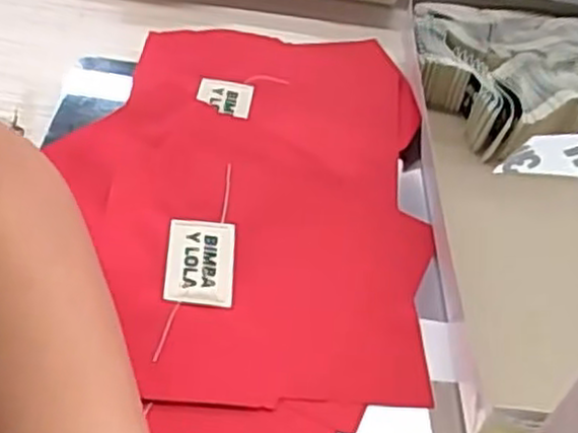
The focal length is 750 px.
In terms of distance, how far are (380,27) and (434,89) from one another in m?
0.12

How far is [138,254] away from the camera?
40.1 cm

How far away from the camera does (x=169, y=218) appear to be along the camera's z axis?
0.42 meters

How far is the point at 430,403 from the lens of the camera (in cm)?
38.0

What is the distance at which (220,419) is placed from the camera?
13.95 inches

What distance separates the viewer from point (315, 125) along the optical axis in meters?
0.49

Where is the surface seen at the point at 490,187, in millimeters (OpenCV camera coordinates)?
(123, -19, 489)

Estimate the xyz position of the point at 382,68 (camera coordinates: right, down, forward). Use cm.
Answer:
(6.7, -10.7, 55.0)

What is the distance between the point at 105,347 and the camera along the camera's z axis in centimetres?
28.2

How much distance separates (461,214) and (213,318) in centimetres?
17.7

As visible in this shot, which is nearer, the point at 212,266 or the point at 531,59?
the point at 212,266

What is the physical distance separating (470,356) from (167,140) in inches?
8.16

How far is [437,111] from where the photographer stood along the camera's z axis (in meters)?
0.52

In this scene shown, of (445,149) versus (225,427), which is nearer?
(225,427)

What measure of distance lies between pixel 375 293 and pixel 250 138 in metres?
0.12

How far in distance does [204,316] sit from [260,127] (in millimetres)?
140

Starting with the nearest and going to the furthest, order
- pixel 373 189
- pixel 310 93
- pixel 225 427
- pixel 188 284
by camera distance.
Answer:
pixel 225 427, pixel 188 284, pixel 373 189, pixel 310 93

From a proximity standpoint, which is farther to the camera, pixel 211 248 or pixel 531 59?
pixel 531 59

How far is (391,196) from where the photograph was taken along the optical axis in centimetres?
46.1

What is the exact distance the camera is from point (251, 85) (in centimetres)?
49.8

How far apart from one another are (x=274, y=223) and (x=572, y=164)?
18.8 cm

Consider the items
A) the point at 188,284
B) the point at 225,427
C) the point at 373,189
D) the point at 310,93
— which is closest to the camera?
the point at 225,427

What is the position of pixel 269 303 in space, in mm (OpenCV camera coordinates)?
(-11, 45, 399)
